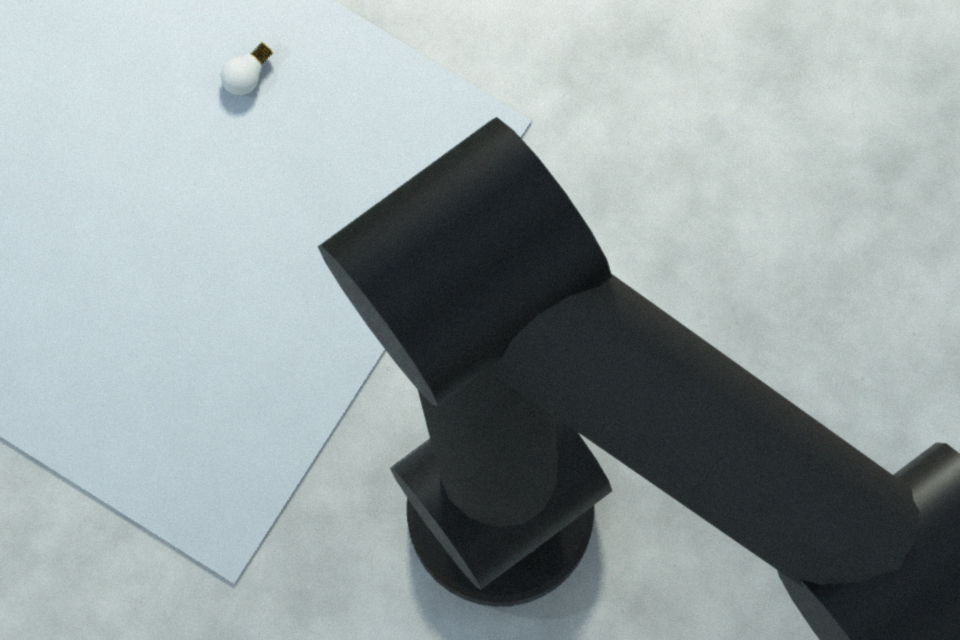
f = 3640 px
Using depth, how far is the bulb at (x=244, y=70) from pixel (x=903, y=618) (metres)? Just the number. 0.82
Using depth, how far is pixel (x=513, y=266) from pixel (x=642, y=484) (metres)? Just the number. 0.76
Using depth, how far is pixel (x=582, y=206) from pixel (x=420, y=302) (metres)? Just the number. 0.80
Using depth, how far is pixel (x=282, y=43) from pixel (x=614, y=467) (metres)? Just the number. 0.36
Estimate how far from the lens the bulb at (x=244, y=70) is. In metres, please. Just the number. 2.41
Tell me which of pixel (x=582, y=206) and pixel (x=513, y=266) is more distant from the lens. pixel (x=582, y=206)
